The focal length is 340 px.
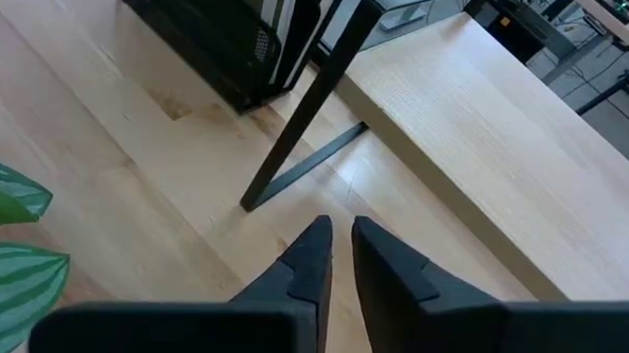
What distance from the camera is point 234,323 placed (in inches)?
1.34

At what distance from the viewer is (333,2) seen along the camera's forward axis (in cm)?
28.2

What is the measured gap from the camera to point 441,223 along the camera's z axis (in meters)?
0.357

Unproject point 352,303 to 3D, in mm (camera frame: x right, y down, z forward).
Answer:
(29, 97, 264)

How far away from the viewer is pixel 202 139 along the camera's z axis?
0.940 feet

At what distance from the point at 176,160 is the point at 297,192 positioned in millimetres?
101

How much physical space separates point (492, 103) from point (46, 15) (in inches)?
13.94

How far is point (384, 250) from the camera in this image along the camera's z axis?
0.261ft

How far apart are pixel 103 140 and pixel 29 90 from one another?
62 millimetres

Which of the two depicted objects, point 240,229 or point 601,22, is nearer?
point 240,229

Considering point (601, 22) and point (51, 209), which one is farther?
point (601, 22)

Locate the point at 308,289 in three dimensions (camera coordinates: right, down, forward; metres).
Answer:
(-0.001, 0.020, 0.062)

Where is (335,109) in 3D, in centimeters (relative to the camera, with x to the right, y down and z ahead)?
(2.4, -7.4, 38.4)

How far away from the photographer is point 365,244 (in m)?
0.086

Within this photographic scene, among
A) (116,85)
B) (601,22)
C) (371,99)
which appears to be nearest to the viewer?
(371,99)

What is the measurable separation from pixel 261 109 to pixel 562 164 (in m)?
0.246

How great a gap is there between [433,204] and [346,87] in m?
0.244

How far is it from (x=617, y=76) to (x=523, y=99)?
3180 millimetres

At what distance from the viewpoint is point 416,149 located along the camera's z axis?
15.6 centimetres

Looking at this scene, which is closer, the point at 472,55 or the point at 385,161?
the point at 472,55

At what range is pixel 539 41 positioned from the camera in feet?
6.693

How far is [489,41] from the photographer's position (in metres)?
0.275

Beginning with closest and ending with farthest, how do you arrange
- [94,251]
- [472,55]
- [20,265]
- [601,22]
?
[20,265], [94,251], [472,55], [601,22]
